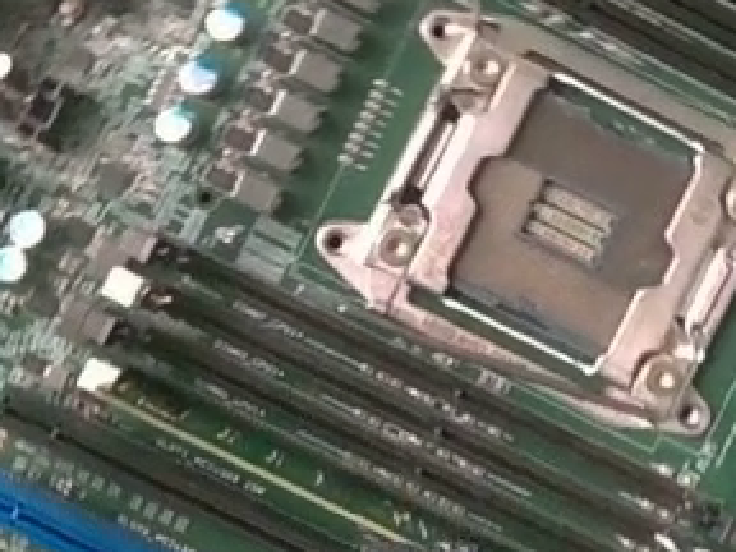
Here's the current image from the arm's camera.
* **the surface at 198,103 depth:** 23.5 cm
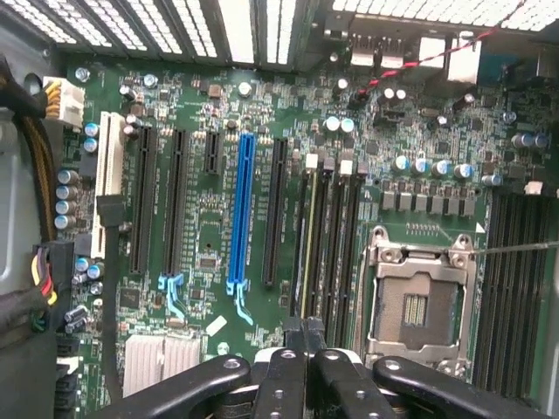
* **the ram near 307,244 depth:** 21.7 cm
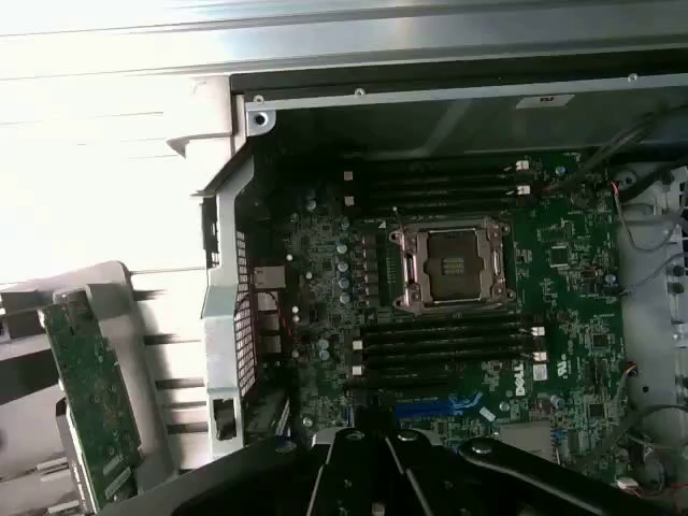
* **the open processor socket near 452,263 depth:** 35.4 cm
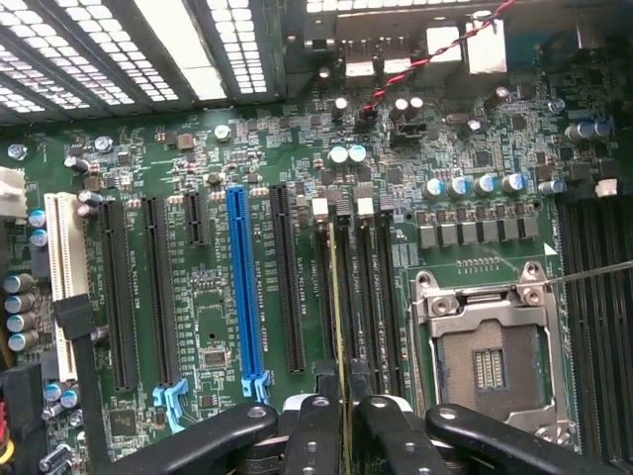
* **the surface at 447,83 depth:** 19.0 cm
